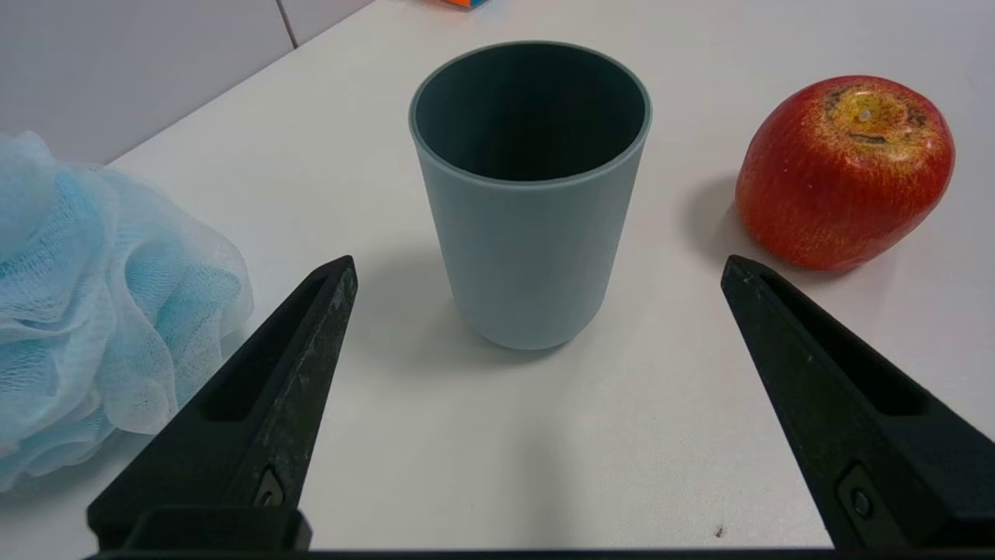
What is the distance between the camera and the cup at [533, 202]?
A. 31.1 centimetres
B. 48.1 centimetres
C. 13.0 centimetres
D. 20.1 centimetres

C.

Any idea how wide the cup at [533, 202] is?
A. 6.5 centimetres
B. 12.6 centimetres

A.

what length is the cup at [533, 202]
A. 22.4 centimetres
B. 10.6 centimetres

B.

